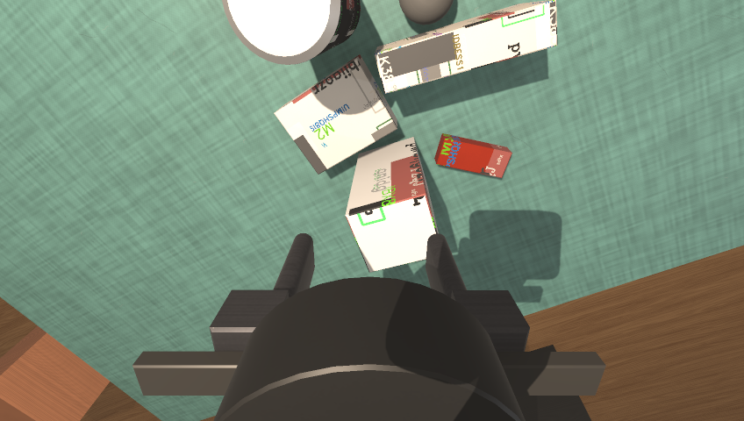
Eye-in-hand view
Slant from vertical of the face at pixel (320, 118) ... 90 degrees
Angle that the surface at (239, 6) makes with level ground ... 0 degrees
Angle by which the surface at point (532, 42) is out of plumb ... 90 degrees
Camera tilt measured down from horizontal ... 61 degrees
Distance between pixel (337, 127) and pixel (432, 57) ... 9 cm
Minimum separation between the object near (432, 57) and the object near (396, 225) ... 5 cm
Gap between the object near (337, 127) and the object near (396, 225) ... 1 cm
